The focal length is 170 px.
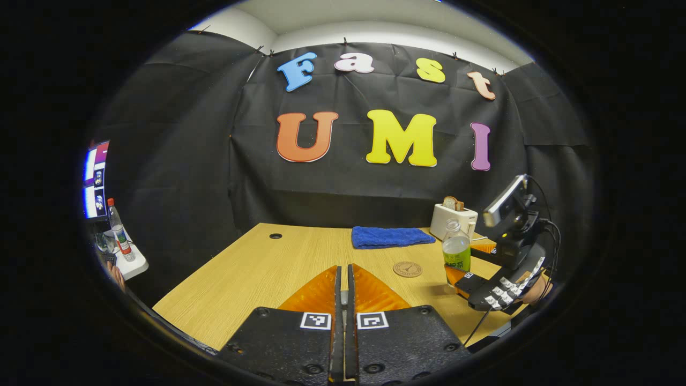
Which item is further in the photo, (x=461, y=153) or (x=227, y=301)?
(x=461, y=153)

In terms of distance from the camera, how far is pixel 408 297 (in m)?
0.304

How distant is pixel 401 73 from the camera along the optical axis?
668mm

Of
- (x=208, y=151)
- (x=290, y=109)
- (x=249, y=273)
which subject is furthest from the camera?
(x=290, y=109)

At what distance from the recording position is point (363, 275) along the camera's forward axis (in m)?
0.123

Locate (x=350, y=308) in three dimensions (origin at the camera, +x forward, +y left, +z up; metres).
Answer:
(0.080, -0.005, -0.074)

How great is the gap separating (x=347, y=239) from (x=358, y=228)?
7.6 centimetres

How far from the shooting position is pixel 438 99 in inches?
25.81

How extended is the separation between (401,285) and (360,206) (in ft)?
1.472

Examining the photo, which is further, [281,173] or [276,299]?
[281,173]

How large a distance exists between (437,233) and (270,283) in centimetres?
64.9

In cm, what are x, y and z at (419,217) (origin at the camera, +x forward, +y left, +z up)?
(73.5, -35.9, -11.2)

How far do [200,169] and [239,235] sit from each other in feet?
1.516

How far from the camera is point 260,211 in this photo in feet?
2.656

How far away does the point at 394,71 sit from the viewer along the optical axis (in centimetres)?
67.1

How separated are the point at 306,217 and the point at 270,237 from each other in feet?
0.709

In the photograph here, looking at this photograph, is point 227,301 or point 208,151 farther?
point 208,151

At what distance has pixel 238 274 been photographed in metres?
0.345

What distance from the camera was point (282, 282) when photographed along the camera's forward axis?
1.149 ft

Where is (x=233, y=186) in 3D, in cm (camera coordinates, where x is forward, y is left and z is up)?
(76.7, 56.5, 6.1)

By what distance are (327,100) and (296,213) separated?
66.1 centimetres

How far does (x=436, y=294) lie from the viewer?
300 millimetres

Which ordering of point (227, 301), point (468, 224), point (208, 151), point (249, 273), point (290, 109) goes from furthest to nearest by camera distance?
1. point (290, 109)
2. point (208, 151)
3. point (468, 224)
4. point (249, 273)
5. point (227, 301)
